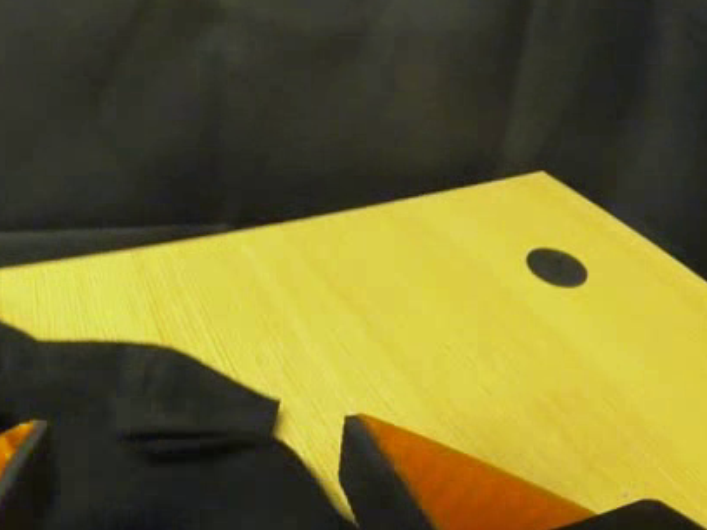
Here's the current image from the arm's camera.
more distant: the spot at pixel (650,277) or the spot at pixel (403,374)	spot at pixel (650,277)
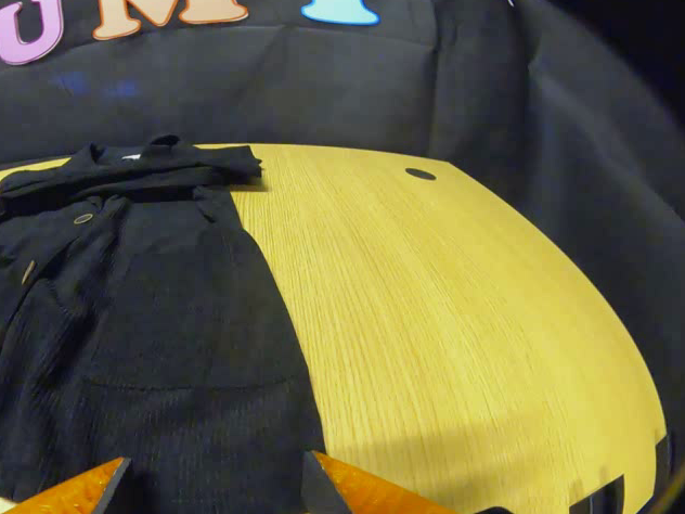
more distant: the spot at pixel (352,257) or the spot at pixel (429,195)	spot at pixel (429,195)
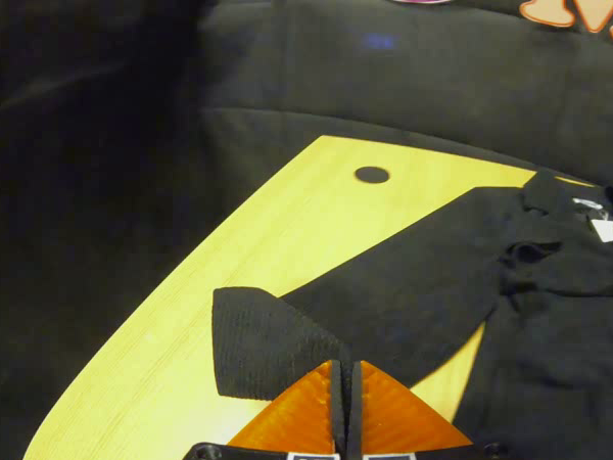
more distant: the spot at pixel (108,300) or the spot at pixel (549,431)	spot at pixel (108,300)
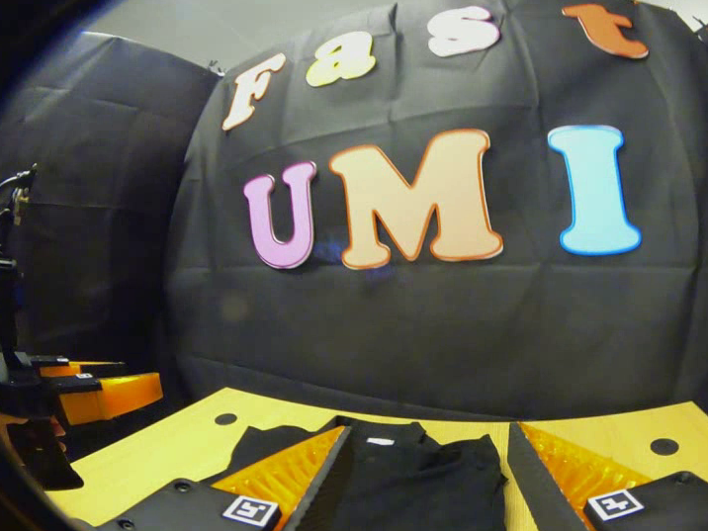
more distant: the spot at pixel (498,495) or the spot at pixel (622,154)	spot at pixel (622,154)
